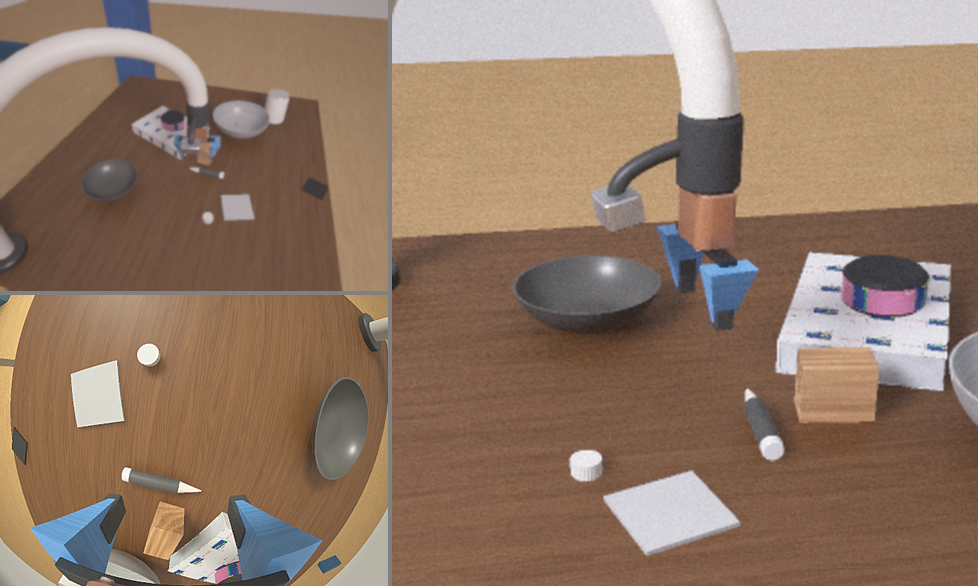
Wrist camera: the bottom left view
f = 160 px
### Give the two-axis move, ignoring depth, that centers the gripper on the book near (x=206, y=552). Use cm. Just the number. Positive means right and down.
(3.7, 16.2)

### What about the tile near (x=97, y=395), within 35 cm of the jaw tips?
yes

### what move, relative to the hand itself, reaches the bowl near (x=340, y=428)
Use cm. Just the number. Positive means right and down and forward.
(26.6, -2.5, 10.8)

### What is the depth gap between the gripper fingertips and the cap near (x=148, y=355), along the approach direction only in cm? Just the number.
10.1

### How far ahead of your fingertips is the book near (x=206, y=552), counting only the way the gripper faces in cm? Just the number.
7.1

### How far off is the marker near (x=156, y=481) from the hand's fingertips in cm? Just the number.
10.5

